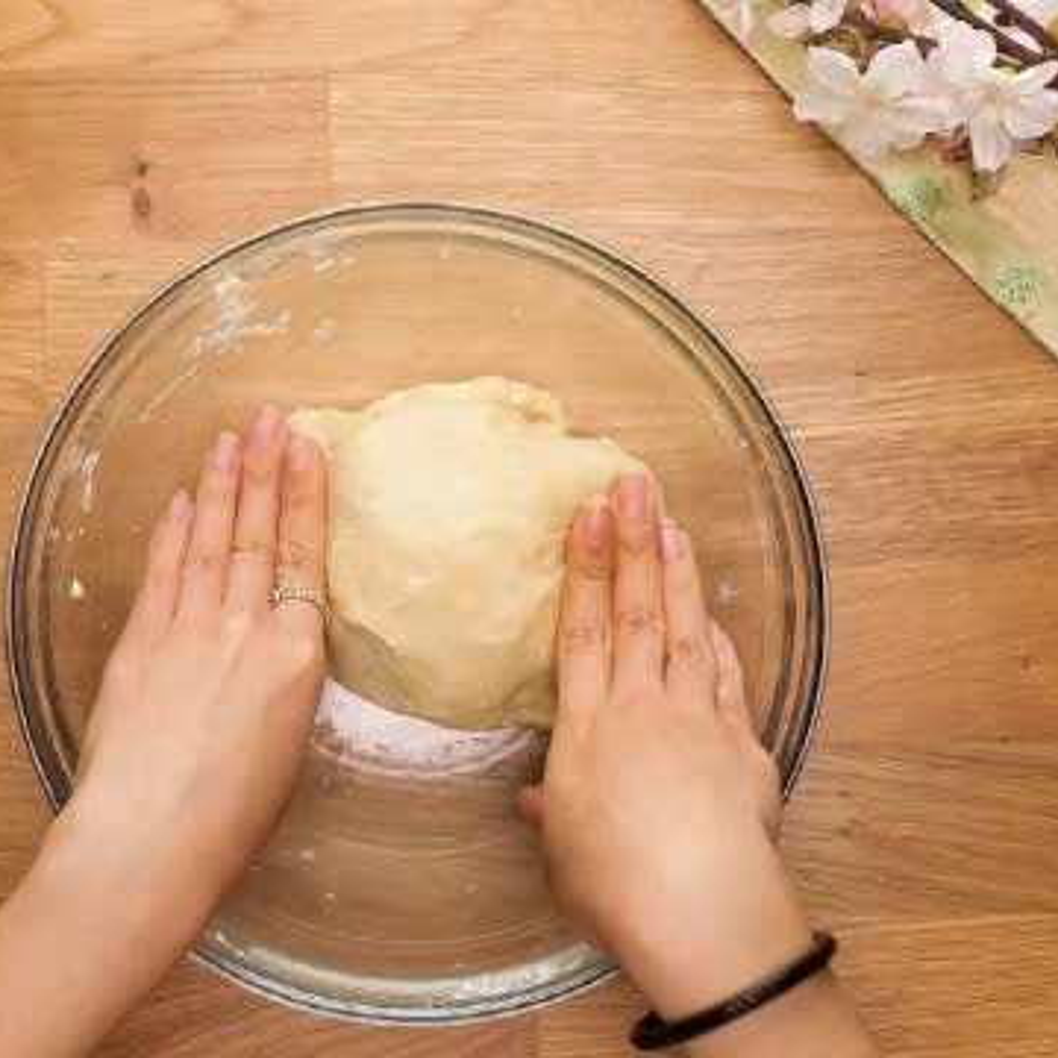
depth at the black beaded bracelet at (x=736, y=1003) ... 881 mm
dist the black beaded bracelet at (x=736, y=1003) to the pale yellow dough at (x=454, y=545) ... 172 mm
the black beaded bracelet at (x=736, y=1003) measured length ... 70 mm
